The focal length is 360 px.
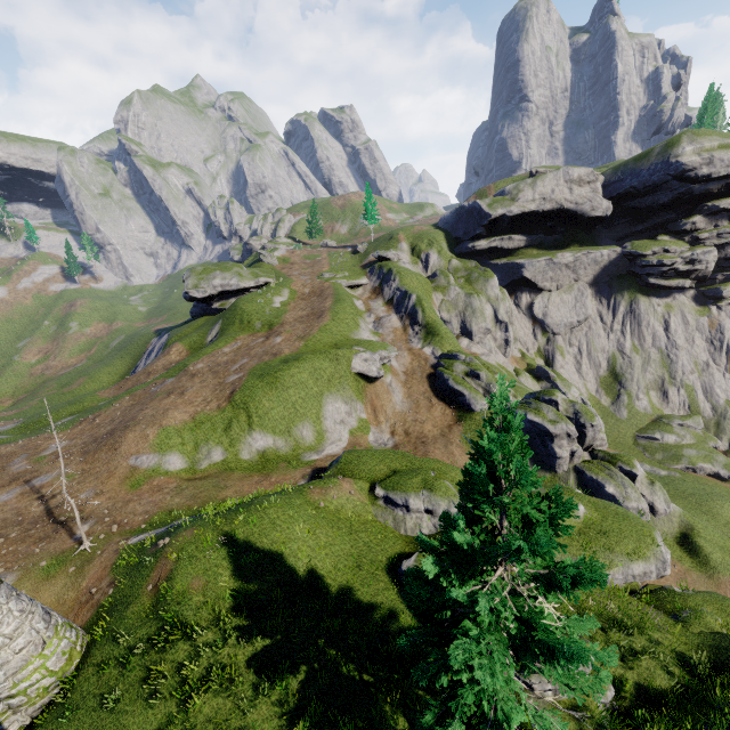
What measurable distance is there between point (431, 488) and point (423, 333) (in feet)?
84.5

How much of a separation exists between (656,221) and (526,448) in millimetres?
71890

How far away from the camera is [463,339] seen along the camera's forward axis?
5431 cm

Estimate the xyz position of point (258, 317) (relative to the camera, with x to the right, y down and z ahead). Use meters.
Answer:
(-13.48, -5.98, 46.12)

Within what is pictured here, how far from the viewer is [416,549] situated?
20359 mm

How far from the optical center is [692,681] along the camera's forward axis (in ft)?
43.8

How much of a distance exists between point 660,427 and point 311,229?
70.8 metres

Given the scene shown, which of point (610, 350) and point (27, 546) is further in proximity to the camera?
point (610, 350)

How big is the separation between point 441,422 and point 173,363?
33392mm

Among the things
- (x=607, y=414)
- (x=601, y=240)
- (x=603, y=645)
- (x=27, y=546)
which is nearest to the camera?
(x=603, y=645)

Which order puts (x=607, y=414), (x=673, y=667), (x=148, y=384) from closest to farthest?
(x=673, y=667) → (x=148, y=384) → (x=607, y=414)

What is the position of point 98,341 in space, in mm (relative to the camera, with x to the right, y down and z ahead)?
(-53860, -4729, 73812)

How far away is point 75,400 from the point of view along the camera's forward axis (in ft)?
136

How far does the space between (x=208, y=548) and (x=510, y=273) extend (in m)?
60.2

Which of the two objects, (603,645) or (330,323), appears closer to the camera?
(603,645)

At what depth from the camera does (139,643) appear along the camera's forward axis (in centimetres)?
1452

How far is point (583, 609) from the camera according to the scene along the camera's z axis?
15.5 m

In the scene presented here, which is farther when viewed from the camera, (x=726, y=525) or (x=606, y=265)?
(x=606, y=265)

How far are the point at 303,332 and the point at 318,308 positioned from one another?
6.32m

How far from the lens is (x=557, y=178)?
59250 millimetres

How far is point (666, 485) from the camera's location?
44.1 m

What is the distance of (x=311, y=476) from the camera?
28016 millimetres

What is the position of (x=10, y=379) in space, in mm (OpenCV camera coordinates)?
(-64101, 2581, 66062)
